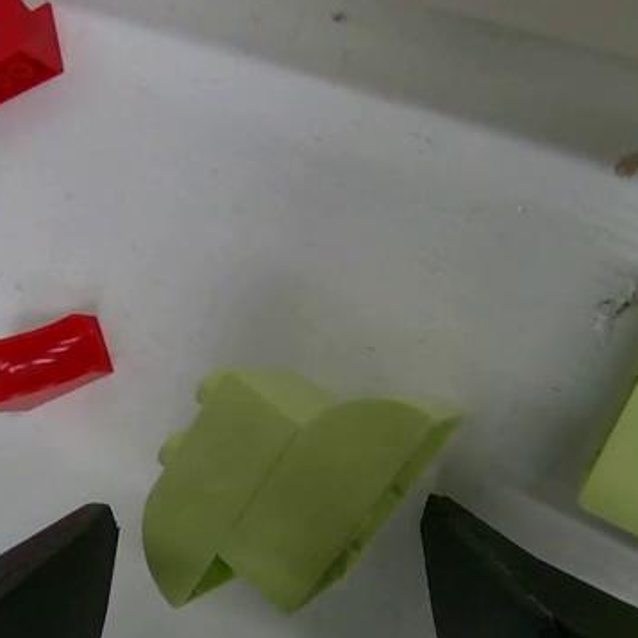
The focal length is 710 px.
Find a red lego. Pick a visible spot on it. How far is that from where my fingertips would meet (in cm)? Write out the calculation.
Where the fingertips would meet: pixel (268, 514), depth ≈ 14.9 cm
Red lego: pixel (36, 365), depth ≈ 17.9 cm
Ahead = object depth − fingertip depth = 17.9 − 14.9 = 3.0 cm
Right of the fingertips ≈ -6.0 cm
Down from the fingertips ≈ -3.4 cm
Straight-line distance = √(ahead² + right² + down²) = √(3.0² + (-6.0)² + (-3.4)²) = 7.5 cm
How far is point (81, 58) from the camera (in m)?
0.18
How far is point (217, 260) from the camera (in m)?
0.17
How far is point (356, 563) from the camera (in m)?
0.16
